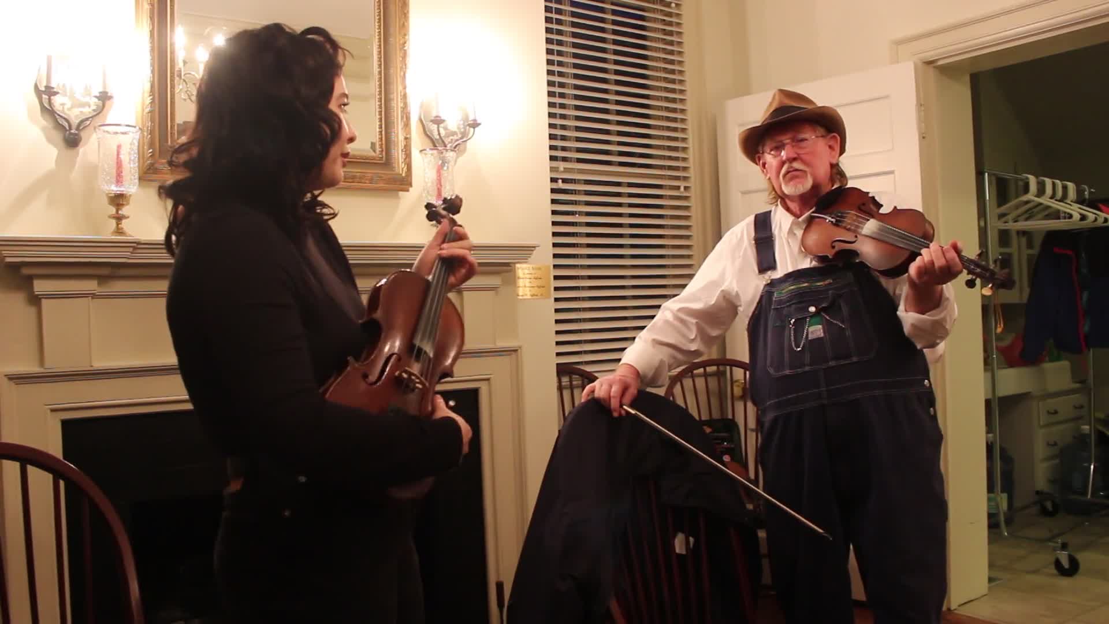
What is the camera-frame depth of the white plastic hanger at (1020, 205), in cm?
410.9
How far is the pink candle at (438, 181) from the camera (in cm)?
270.1
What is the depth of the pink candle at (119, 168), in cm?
220.9
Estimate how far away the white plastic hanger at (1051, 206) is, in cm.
401.2
